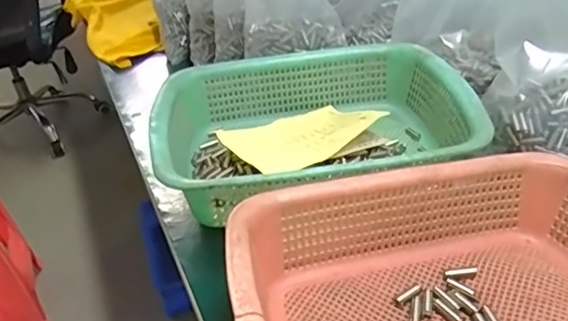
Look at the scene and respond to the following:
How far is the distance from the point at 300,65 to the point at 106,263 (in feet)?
4.123

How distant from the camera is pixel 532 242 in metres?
0.442

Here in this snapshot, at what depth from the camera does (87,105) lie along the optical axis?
8.284 feet

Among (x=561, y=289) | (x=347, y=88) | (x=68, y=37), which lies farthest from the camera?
(x=68, y=37)

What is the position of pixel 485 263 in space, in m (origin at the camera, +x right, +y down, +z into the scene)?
(0.161, 0.082, 0.422)

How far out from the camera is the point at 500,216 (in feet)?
1.466

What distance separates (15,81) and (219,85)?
1949 mm

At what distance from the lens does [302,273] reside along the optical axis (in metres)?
0.416

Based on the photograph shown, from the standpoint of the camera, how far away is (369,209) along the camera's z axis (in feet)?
1.364

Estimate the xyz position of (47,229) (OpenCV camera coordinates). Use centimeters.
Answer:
(-78.9, 22.9, 176.3)

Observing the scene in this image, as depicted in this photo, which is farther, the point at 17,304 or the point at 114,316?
the point at 114,316

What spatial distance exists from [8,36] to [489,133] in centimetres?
198.1

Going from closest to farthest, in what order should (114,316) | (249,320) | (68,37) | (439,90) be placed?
(249,320) → (439,90) → (114,316) → (68,37)

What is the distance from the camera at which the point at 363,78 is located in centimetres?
60.9

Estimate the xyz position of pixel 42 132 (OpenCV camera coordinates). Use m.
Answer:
(-0.999, -0.114, 2.181)

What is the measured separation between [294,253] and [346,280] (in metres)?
0.047

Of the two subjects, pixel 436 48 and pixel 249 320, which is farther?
pixel 436 48

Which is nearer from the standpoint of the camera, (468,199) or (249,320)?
(249,320)

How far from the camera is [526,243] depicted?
0.441 meters

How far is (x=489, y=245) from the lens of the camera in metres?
0.437

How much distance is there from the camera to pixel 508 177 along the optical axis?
43.3cm

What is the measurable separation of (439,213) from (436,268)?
0.146 ft

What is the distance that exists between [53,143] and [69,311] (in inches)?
35.68
